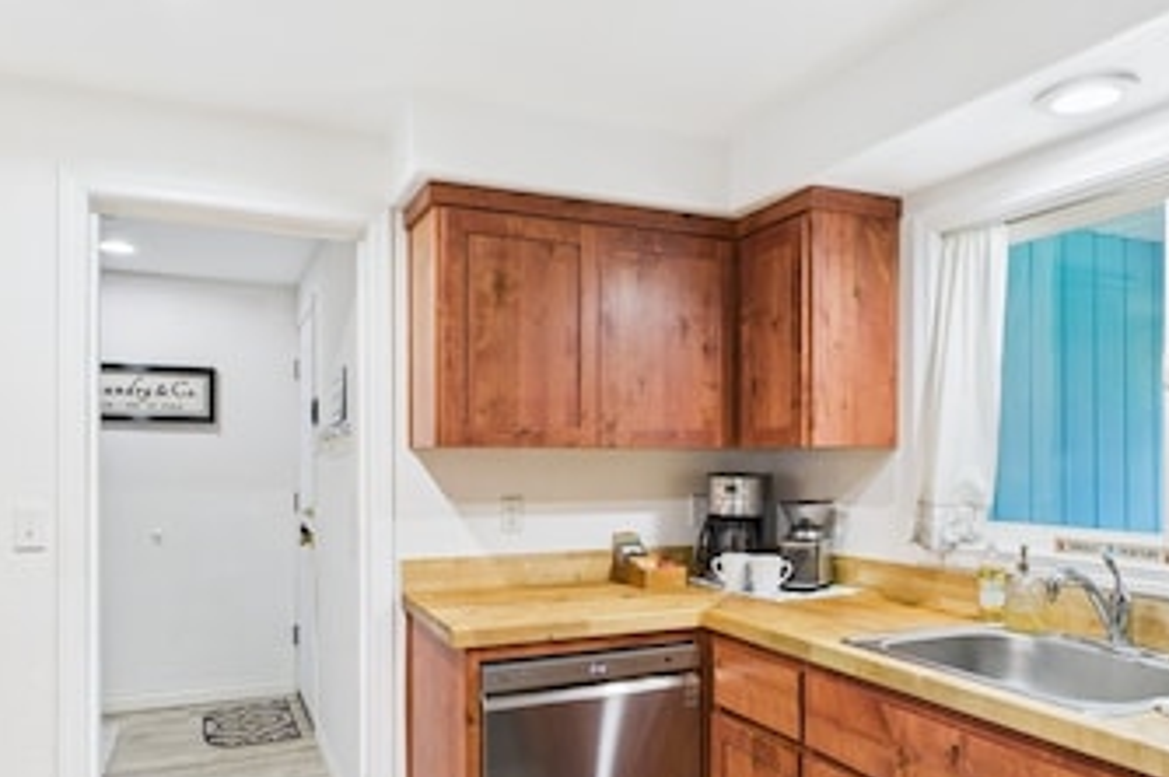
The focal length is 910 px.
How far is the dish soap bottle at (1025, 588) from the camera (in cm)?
231.6
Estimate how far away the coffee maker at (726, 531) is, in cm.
308.6
